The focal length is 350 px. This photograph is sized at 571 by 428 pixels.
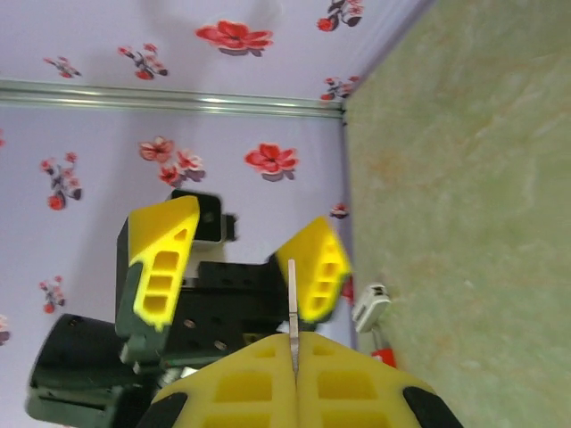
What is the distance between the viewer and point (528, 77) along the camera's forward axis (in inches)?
12.00

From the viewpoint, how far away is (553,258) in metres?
0.28

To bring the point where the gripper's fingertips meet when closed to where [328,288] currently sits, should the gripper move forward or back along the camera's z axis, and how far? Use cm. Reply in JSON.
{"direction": "forward", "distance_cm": 11.3}

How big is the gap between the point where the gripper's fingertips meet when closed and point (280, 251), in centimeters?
15.3

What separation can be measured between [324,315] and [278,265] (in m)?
0.05

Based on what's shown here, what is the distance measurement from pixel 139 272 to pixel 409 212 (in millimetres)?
418

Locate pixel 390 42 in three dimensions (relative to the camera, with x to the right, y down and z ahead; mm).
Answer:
(161, -271, 542)

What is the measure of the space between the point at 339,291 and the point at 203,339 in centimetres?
8.4

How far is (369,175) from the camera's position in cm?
61.2

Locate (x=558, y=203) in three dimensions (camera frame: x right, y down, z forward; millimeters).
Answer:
(221, -9, 281)

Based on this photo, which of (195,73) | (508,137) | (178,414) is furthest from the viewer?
(195,73)

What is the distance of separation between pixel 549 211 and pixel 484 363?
0.17 m

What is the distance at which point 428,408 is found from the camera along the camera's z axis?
0.06m

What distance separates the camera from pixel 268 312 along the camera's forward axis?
0.23m

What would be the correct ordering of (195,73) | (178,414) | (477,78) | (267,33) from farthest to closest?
1. (195,73)
2. (267,33)
3. (477,78)
4. (178,414)

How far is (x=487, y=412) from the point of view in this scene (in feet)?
1.16

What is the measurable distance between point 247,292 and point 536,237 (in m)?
0.25

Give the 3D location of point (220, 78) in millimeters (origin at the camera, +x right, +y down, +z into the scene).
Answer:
(-129, -264, 668)

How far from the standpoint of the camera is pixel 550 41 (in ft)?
0.94

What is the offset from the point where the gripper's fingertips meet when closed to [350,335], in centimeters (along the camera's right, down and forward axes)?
(13.5, 22.9, 66.6)

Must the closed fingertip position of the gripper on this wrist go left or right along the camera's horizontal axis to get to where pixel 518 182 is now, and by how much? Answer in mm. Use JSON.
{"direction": "right", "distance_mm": 210}

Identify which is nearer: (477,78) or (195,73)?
(477,78)

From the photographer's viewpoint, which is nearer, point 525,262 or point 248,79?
point 525,262

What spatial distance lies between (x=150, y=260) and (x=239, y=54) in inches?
21.02

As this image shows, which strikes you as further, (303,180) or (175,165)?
(303,180)

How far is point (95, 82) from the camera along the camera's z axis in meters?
0.66

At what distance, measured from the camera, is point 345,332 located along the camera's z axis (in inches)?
29.85
